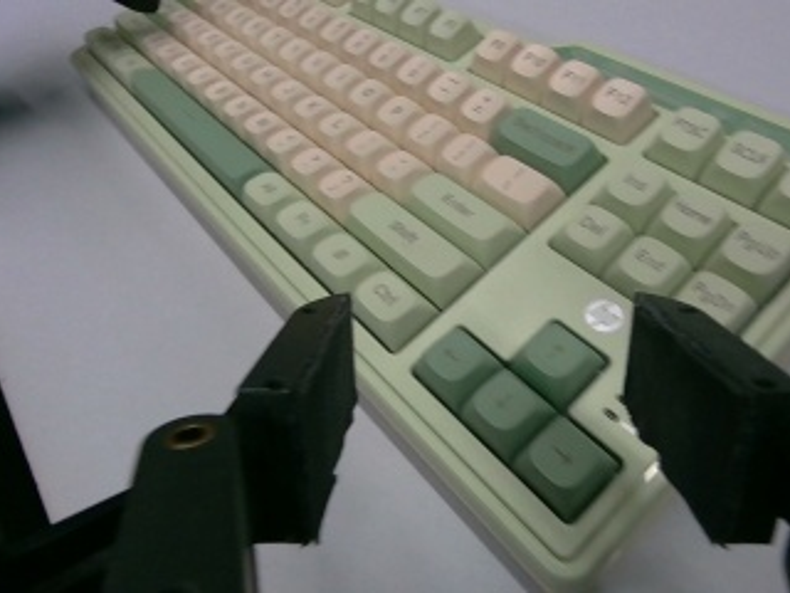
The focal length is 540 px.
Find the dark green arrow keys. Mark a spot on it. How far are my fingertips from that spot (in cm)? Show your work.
Where the fingertips would meet: pixel (485, 327), depth ≈ 11.2 cm
Dark green arrow keys: pixel (514, 396), depth ≈ 13.2 cm
Forward = object depth - fingertip depth = 13.2 - 11.2 = 2.0 cm
Right of the fingertips ≈ 0.9 cm
Down from the fingertips ≈ 1.8 cm
Distance = √(forward² + right² + down²) = √(2.0² + 0.9² + 1.8²) = 2.8 cm
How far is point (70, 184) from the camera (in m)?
0.264
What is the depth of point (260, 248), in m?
0.186
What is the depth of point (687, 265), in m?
0.145
